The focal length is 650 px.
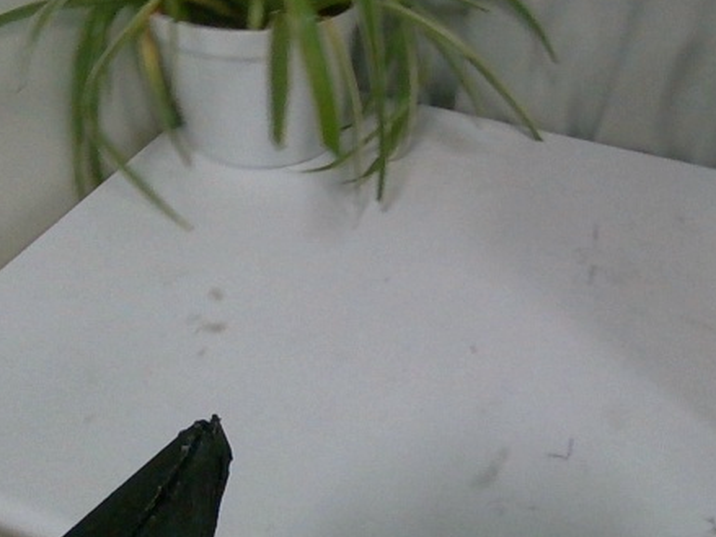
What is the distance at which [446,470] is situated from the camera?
35.1cm

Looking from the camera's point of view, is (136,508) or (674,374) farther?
(674,374)

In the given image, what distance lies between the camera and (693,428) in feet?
1.212

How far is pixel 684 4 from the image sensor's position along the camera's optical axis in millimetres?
489

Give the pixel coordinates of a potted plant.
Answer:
[266,53]

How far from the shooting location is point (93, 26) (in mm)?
461

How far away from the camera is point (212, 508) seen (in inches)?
3.80

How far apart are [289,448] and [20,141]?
0.289 meters

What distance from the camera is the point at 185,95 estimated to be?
514 mm

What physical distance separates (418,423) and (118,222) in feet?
0.917

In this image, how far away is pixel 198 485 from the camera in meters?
0.090

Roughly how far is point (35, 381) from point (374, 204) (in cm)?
26.6

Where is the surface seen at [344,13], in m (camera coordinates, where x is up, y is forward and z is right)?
(0.183, 0.471, -0.009)

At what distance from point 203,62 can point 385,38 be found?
167mm

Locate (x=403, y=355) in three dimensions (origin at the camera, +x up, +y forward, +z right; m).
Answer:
(-0.055, 0.411, 0.029)

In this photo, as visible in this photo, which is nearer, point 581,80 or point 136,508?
point 136,508

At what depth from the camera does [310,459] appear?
35.7 centimetres

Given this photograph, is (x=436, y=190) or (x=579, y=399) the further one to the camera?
(x=436, y=190)
